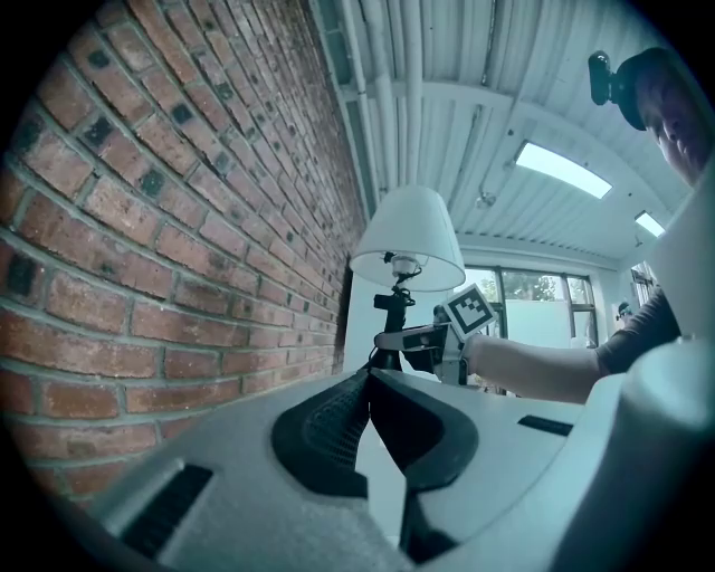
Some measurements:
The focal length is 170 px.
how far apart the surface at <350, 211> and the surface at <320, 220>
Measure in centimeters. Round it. Best guess: 51 cm.
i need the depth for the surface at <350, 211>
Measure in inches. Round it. Somewhere near 43 in.
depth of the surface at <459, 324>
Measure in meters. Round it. The surface at <459, 324> sits about 0.22 m away.
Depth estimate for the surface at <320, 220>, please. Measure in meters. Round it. Its depth is about 0.67 m.
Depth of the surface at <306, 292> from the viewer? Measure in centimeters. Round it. It's roughly 61 cm from the lens.
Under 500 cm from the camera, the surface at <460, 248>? yes
